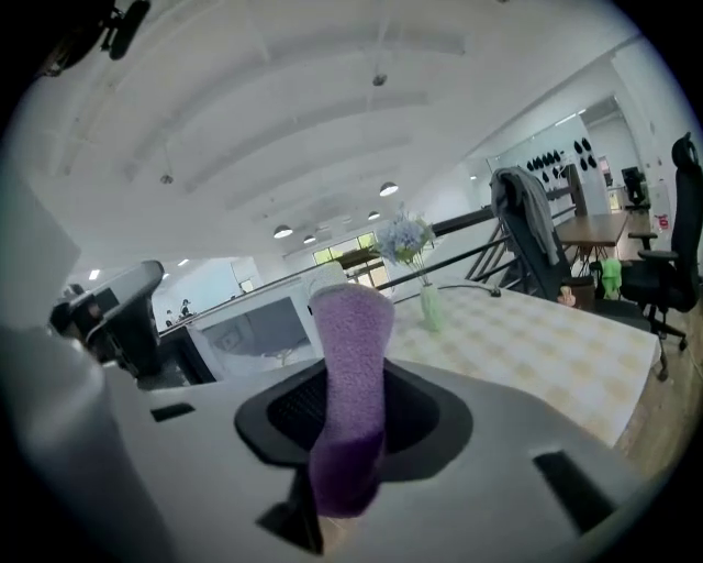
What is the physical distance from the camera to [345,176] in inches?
189.26

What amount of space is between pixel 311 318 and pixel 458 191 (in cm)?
464.3

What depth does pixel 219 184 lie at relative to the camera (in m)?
2.92

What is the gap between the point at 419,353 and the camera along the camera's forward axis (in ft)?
1.10

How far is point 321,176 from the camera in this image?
4426 millimetres

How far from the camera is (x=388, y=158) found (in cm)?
450.4

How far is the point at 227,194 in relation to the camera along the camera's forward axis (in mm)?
3405

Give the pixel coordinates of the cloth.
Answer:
(349, 373)

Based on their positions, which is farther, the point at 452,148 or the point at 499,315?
the point at 452,148

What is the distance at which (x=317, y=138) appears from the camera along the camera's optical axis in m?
2.94

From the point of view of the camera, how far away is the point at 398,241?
31.5cm

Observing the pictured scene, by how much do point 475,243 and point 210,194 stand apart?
577.0cm

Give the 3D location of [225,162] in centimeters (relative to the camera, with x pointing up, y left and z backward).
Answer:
(231.2, 258.3, -245.7)

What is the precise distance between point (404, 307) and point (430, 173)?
4724mm

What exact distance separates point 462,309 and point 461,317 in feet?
0.15

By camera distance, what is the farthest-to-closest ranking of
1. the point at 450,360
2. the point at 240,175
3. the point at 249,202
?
the point at 249,202 → the point at 240,175 → the point at 450,360

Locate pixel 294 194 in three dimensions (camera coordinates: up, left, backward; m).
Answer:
(2.589, 1.833, -4.750)

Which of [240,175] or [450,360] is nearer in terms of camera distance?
[450,360]
